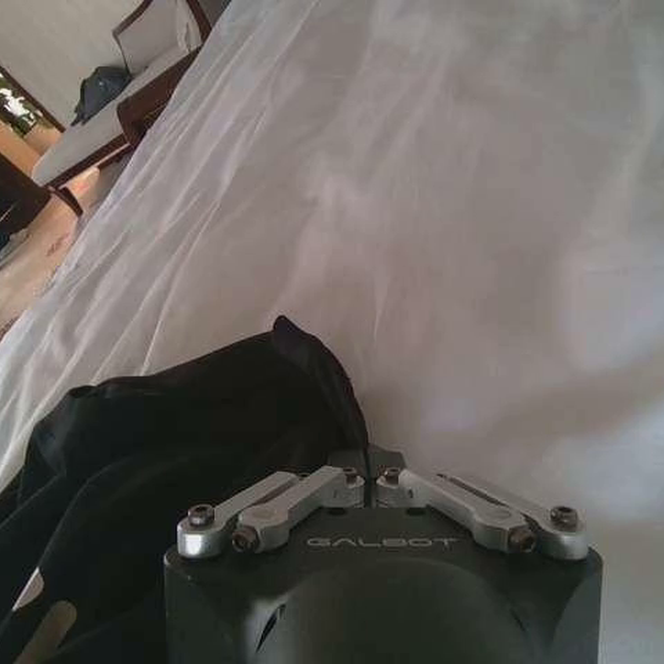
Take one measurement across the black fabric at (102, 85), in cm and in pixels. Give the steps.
Physical size ≈ 40.6 cm
Endpoints: (75, 113), (120, 68)
Apparent size = √((120 − 75)² + (113 − 68)²) = 64 px
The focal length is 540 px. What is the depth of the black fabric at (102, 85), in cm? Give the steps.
Distance from the camera = focal length × physical size / apparent size = 540 × 40.6 / 64 = 342.6 cm
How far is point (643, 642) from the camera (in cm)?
13.9
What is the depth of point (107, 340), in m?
0.426
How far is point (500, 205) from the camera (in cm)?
26.6
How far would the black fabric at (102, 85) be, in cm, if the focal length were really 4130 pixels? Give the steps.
Distance from the camera = focal length × physical size / apparent size = 4130 × 40.6 / 64 = 2620.0 cm
